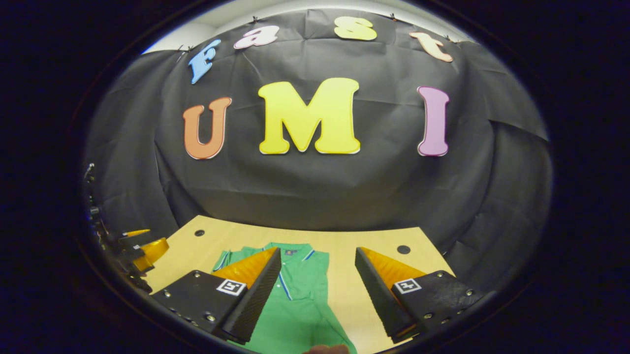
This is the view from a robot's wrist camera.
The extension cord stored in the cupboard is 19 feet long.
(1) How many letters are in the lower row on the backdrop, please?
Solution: Three letters.
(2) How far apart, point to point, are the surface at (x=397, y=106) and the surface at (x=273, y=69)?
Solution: Approx. 491 mm.
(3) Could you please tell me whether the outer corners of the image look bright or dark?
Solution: Very dark, almost black.
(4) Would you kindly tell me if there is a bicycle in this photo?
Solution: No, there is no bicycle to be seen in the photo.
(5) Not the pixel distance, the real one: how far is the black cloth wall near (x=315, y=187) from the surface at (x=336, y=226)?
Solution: Approx. 212 mm.
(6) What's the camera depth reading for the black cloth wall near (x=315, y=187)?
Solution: Approx. 552 mm.
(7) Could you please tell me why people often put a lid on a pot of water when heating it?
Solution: A lid keeps the heat in, so the water boils sooner.
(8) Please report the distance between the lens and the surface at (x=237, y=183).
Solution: Approx. 582 mm.
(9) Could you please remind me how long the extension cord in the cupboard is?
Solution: The extension cord in the cupboard is 19 feet long.
